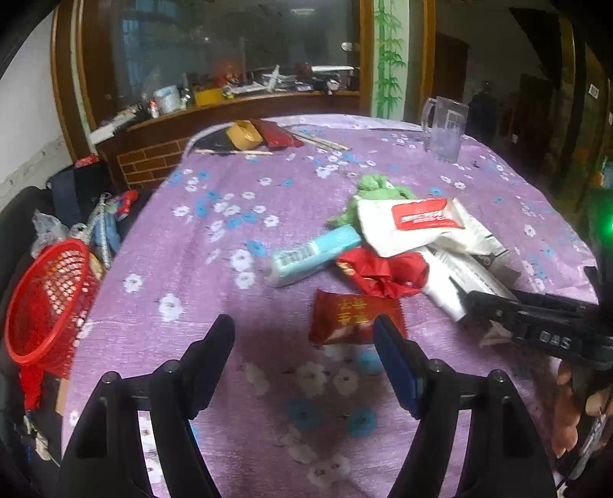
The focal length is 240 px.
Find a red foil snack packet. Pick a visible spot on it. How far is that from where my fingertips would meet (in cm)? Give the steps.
Where the fingertips would meet: at (304, 317), depth ≈ 13.1 cm
Red foil snack packet: at (354, 320), depth ≈ 15.6 cm
Forward = object depth − fingertip depth = 15.6 − 13.1 = 2.5 cm
Right of the fingertips ≈ 3.5 cm
Down from the fingertips ≈ 1.0 cm
Straight-line distance = √(forward² + right² + down²) = √(2.5² + 3.5² + 1.0²) = 4.4 cm
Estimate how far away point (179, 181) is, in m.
0.367
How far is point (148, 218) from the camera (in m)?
0.295
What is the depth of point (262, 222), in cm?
28.3
